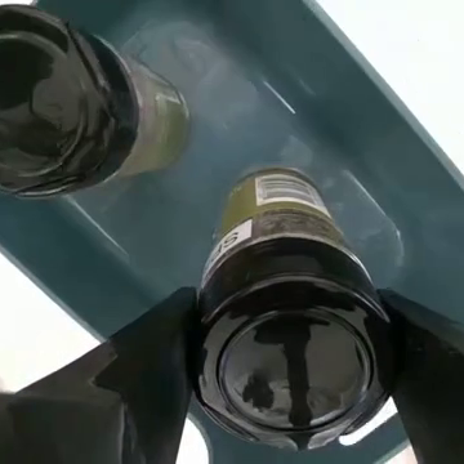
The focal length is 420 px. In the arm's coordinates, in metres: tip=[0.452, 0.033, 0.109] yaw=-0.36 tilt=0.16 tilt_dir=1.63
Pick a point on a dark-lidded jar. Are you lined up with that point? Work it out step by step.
Dark-lidded jar: at (293, 340)
Spot straight below the gripper: (288, 305)
Error right in the image ≈ 0.000 m
Error up in the image ≈ 0.003 m
Image right, in the arm's axes = (cos(yaw), sin(yaw)) = (cos(-0.36), sin(-0.36)) = (0.936, -0.352)
Image up, in the arm's axes = (-sin(yaw), cos(yaw)) = (0.352, 0.936)
Move = error right × image right + error up × image up = 0.000 × (0.936, -0.352) + 0.003 × (0.352, 0.936) = (0.001, 0.003) m
Target = tip + move = (0.452, 0.033) + (0.001, 0.003) = (0.453, 0.036) m
Distance to move = √(0.001² + 0.003²) = 0.003 m
Lined up (within 0.02 m)? 0.003 < 0.02, so yes
